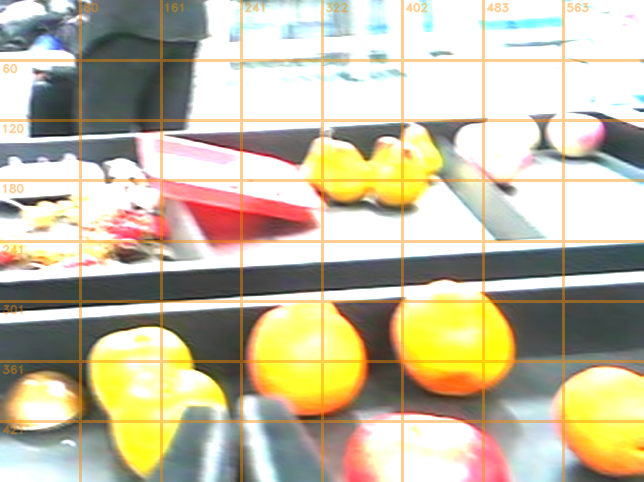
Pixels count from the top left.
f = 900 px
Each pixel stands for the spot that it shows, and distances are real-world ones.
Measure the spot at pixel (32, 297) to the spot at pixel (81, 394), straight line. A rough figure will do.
They're about 0.16 m apart.
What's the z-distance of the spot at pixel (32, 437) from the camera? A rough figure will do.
It's 0.70 m away.
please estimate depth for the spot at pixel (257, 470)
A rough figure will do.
It's 0.10 m away.
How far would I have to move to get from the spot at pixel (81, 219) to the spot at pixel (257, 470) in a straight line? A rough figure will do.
About 1.18 m apart.
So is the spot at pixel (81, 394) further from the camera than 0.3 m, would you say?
yes
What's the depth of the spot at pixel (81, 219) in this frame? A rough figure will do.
Its depth is about 1.23 m.
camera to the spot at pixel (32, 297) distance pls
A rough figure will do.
Around 0.86 m.
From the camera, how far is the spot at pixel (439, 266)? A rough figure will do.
I'd estimate 0.94 m.
